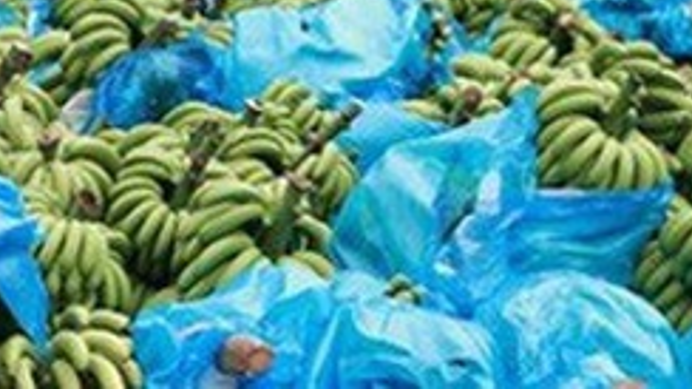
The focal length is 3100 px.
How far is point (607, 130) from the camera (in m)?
5.92
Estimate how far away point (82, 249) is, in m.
5.59
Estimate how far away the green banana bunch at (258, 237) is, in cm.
574.6
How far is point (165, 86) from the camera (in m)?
6.92
